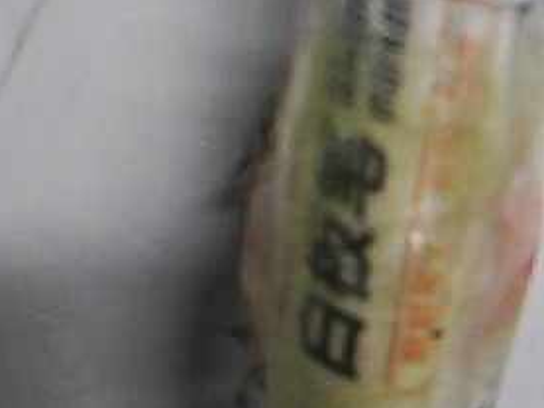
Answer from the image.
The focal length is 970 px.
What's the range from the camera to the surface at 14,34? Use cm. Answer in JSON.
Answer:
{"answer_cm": 9.3}
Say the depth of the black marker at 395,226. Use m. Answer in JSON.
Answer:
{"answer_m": 0.075}
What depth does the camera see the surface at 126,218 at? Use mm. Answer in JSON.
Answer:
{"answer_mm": 100}
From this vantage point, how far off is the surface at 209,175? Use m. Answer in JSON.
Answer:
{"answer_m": 0.099}
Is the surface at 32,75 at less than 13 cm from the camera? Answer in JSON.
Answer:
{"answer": true}
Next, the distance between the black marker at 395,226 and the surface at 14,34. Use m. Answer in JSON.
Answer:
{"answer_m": 0.042}
